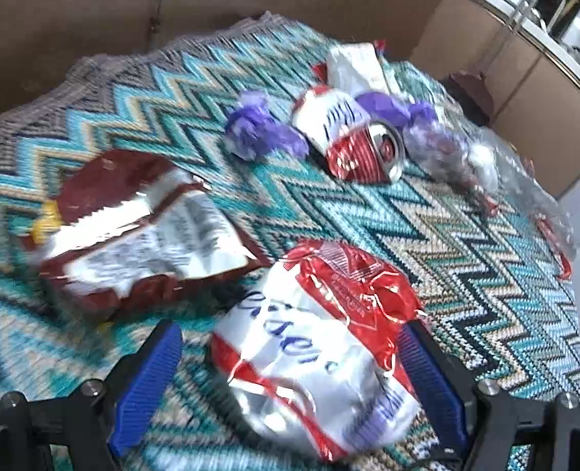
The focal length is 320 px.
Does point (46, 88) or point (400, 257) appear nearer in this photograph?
point (400, 257)

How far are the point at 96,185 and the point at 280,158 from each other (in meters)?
0.129

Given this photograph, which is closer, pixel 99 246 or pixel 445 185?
pixel 99 246

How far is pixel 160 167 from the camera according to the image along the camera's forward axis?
0.471 ft

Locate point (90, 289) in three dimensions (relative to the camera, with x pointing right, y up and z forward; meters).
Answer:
(-0.083, -0.022, 0.110)

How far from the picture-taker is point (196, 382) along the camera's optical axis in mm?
119

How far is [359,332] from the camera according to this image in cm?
12.9

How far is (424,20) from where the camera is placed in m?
0.939

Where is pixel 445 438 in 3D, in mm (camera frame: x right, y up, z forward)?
(42, -56, 65)

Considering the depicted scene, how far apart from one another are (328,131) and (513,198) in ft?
0.916

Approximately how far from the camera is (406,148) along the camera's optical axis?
0.931 ft

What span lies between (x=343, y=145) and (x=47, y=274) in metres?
0.206

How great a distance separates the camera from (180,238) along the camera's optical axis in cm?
13.7

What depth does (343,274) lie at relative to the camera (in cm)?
14.3

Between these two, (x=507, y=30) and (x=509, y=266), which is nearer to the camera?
(x=509, y=266)

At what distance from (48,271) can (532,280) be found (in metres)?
0.380

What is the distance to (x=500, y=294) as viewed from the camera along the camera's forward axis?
8.58 inches

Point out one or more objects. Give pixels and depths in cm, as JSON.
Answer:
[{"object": "red-and-white wrapper", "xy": [321, 347], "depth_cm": 12.1}]
